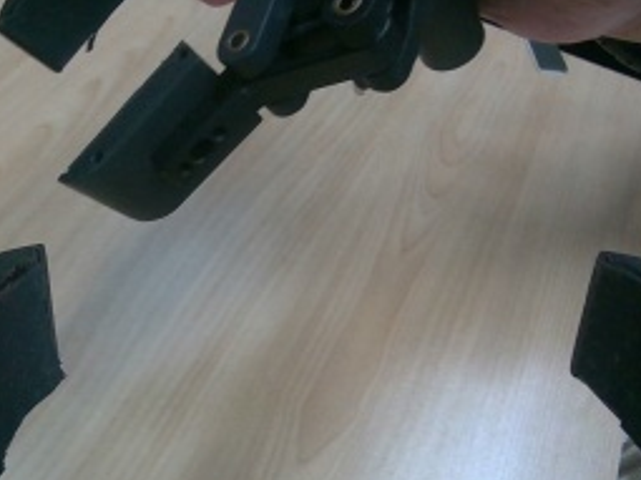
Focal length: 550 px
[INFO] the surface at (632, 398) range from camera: 8.5 cm
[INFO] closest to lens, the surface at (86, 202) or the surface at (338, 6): the surface at (338, 6)
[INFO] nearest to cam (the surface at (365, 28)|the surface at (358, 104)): the surface at (365, 28)
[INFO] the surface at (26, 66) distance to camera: 34.2 cm
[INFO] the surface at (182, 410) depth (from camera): 23.4 cm
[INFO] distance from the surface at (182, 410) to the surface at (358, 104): 23.0 cm
